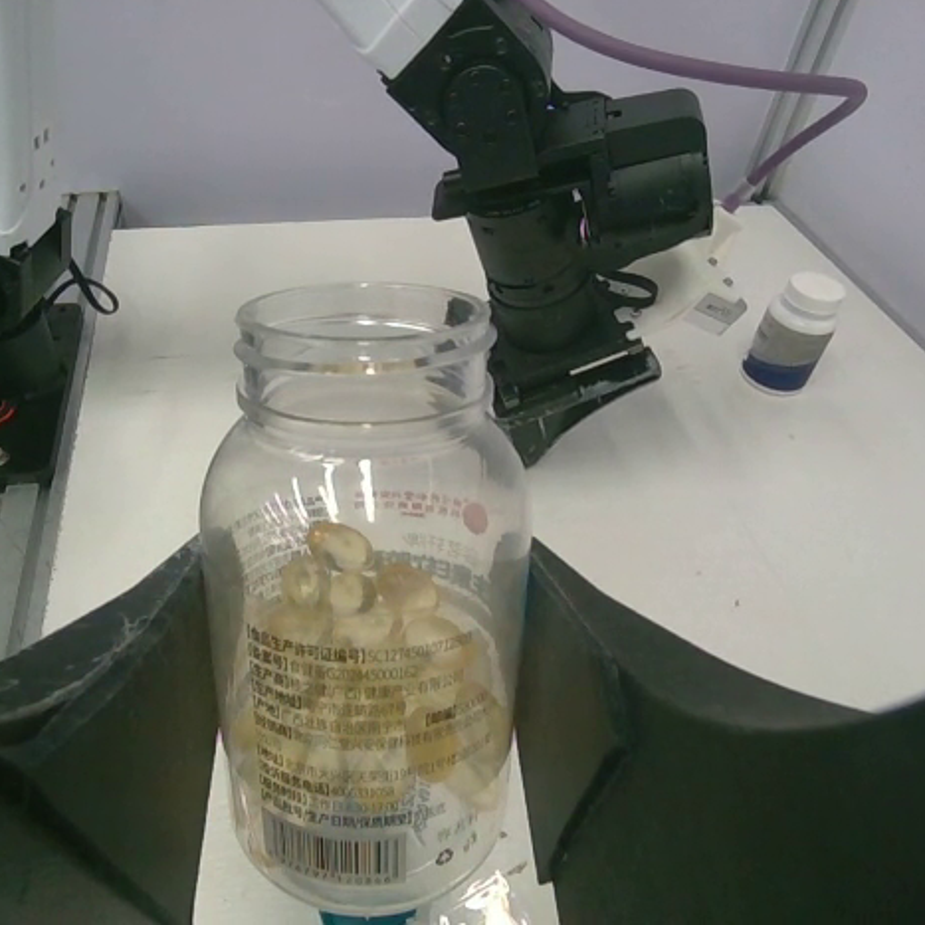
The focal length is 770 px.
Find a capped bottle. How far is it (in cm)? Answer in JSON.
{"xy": [787, 333], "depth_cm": 57.3}
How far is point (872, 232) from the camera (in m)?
0.742
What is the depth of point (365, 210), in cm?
85.9
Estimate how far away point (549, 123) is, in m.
0.362
